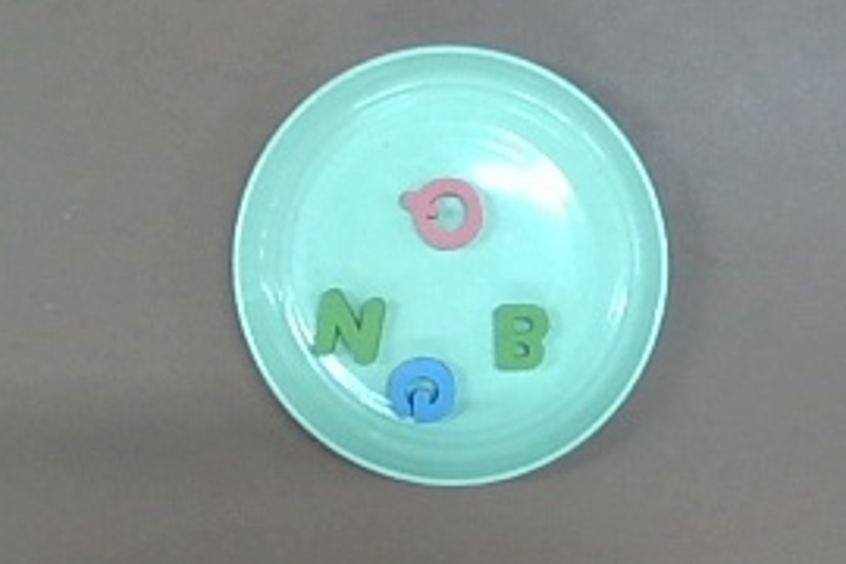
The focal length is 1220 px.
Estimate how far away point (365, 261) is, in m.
0.574
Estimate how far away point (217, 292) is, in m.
0.582
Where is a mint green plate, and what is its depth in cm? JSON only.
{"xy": [449, 258], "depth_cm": 57.2}
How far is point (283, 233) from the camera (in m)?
0.564
